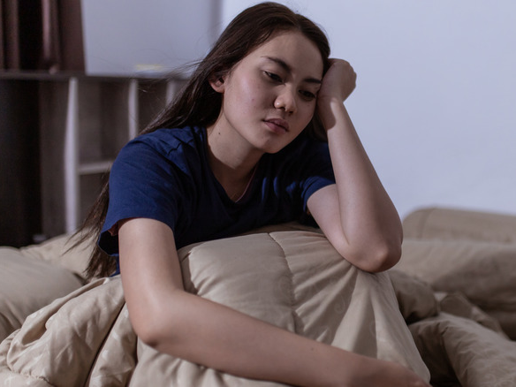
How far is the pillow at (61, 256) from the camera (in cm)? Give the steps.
Endpoints: (20, 249), (85, 277)
True size ~ 19.1 cm
Size in the image = sqrt((85 - 20)**2 + (277 - 249)**2) = 71 px
Focal length ~ 630 px
Depth = focal length * true size / size in the image = 630 * 19.1 / 71 = 169.5 cm
